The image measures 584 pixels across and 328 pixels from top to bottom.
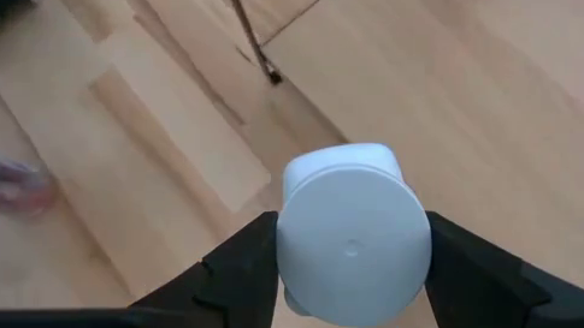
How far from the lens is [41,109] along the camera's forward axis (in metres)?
0.354

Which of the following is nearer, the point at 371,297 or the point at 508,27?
the point at 371,297

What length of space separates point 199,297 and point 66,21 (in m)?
0.402

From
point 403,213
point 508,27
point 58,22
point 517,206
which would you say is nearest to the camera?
point 403,213

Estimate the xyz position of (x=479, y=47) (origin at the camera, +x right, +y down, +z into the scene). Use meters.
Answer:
(0.128, -0.079, 0.256)

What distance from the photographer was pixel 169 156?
32.3 cm

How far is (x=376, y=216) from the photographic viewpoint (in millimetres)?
92

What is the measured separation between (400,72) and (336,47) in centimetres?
4.8

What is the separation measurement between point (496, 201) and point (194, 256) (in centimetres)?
21.4

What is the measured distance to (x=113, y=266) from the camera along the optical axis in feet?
1.004

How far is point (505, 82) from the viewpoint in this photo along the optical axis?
0.812 ft

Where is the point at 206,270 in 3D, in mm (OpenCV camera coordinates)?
(-15, 19, 72)

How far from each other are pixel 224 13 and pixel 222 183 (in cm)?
15.5

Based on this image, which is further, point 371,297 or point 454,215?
point 454,215

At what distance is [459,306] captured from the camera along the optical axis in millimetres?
79

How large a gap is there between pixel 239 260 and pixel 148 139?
279mm

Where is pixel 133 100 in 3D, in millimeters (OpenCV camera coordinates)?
(-135, -55, 342)

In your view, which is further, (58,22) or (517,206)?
(58,22)

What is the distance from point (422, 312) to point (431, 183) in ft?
0.303

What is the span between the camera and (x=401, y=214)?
9.1 cm

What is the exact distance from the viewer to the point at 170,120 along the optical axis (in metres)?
0.331

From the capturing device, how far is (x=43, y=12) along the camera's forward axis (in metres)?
0.383

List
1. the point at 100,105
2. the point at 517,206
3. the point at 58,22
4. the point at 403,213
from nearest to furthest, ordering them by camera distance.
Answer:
the point at 403,213 → the point at 517,206 → the point at 100,105 → the point at 58,22
